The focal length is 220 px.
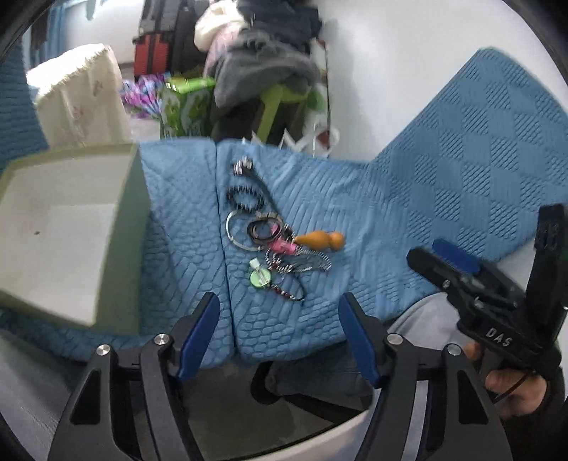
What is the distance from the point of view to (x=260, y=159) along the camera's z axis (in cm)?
37.4

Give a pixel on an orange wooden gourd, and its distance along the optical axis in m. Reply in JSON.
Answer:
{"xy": [321, 239], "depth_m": 0.310}

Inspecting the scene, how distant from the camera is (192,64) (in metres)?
0.965

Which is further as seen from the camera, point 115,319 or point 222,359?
point 222,359

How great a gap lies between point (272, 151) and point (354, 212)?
201 mm

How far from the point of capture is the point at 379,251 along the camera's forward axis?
37.9cm

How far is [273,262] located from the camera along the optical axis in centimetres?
28.1

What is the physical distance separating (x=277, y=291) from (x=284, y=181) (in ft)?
0.636

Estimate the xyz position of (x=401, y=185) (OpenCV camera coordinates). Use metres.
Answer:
(0.271, -0.116, 0.423)

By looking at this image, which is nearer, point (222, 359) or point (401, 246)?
point (222, 359)

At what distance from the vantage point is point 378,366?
0.064 m

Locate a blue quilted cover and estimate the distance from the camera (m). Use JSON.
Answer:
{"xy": [355, 213], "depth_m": 0.407}

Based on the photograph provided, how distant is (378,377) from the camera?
60mm

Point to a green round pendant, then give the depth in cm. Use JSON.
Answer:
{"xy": [260, 277], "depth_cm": 26.0}

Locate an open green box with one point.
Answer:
(71,231)

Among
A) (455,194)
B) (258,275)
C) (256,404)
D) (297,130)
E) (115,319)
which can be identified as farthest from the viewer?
(297,130)

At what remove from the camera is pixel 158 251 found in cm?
23.9

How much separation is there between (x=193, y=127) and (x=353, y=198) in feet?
2.254

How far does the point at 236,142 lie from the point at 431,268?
0.373 metres

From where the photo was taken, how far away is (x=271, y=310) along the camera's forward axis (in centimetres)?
25.3

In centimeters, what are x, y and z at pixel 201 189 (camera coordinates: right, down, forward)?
(-11.6, -7.1, 30.2)
